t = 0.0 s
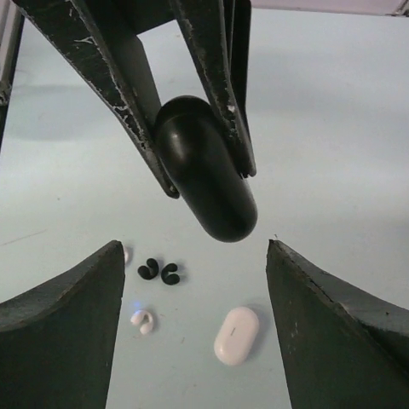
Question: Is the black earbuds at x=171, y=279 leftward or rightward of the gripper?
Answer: Left.

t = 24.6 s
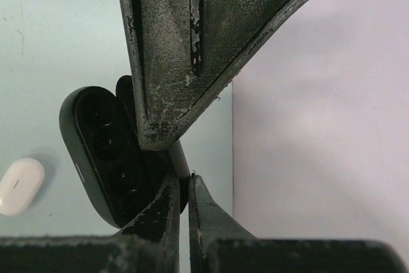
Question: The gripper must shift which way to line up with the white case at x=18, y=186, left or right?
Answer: Left.

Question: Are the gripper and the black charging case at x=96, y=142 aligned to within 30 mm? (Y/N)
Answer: N.

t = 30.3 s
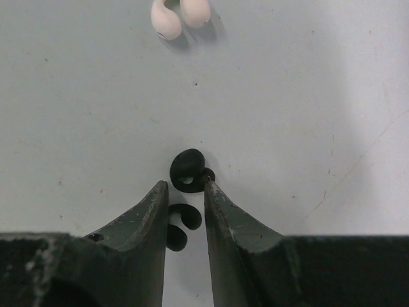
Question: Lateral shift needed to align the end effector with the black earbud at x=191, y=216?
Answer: Right by 3 mm.

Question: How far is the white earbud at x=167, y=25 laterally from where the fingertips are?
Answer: Left by 8 mm.

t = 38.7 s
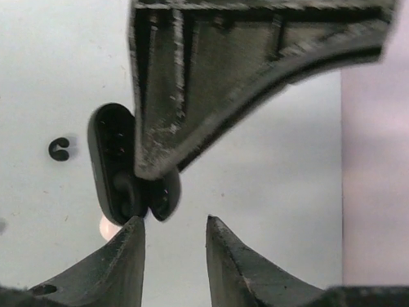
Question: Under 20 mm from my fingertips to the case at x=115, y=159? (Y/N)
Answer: N.

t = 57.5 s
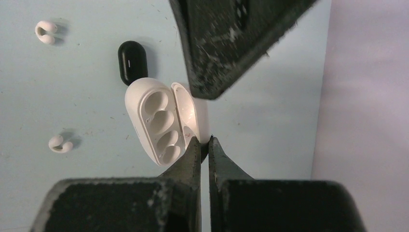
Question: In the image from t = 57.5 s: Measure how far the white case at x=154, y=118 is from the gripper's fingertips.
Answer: ~44 mm.

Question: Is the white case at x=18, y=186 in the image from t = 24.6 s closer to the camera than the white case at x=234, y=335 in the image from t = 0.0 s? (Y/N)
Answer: Y.

